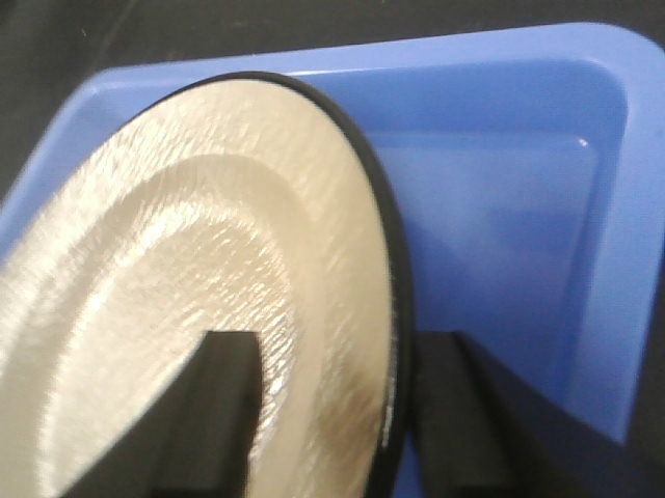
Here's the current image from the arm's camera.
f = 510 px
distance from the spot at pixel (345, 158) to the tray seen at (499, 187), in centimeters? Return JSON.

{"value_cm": 9.6}

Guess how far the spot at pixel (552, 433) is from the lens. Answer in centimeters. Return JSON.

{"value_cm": 7.5}

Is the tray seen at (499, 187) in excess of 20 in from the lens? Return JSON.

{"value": false}

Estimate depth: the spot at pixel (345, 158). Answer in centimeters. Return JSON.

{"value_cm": 12.9}

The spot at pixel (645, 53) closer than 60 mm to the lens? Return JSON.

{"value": false}

